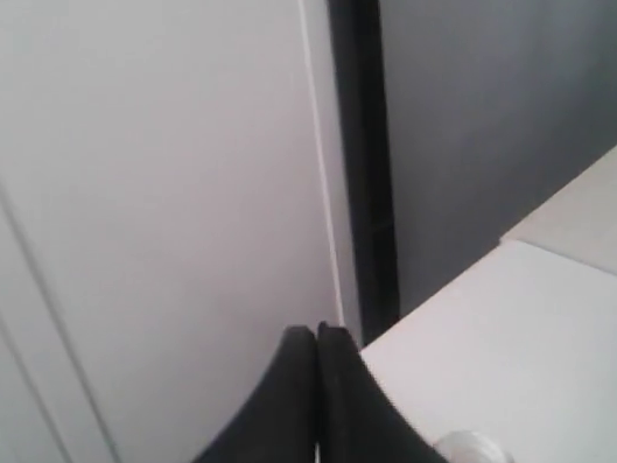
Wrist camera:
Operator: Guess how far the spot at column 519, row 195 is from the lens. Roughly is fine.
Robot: 147 centimetres
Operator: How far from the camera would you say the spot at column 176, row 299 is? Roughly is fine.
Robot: 90 centimetres
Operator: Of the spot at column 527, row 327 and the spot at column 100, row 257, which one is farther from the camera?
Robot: The spot at column 100, row 257
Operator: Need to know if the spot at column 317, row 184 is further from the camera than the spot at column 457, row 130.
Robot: No
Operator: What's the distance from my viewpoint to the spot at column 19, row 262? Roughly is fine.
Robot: 72 centimetres
